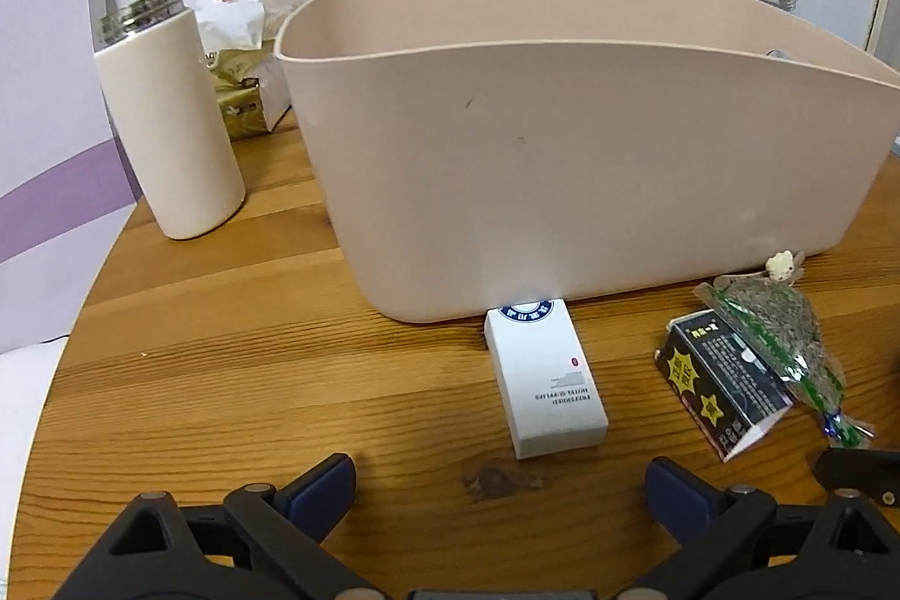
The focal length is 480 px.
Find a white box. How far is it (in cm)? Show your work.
Position in the image: (546, 382)
Edges: (499, 388), (588, 365)
Span in pixels = sqrt((588 - 499)^2 + (388 - 365)^2) = 92 px
Real span: about 3.3 cm
Distance from the camera = focal length * real span / span in pixels = 480 * 3.3 / 92 = 17.2 cm
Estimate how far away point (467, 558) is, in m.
0.14
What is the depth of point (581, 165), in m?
0.14
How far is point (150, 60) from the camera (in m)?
0.16
